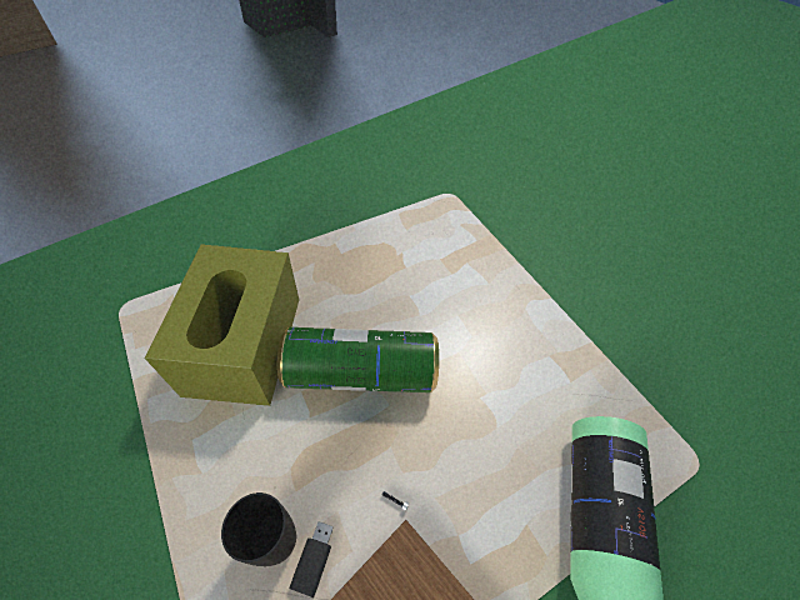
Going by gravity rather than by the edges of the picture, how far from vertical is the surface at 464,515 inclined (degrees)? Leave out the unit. 90
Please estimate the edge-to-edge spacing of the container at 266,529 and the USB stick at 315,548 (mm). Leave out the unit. 7
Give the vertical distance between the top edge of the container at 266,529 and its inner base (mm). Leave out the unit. 63
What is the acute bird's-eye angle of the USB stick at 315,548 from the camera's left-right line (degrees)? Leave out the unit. 74
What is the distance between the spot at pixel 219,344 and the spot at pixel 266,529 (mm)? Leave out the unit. 141
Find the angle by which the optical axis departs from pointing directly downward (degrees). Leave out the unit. 36
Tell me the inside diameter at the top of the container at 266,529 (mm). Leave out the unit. 35
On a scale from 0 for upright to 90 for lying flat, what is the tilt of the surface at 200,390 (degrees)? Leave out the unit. 0
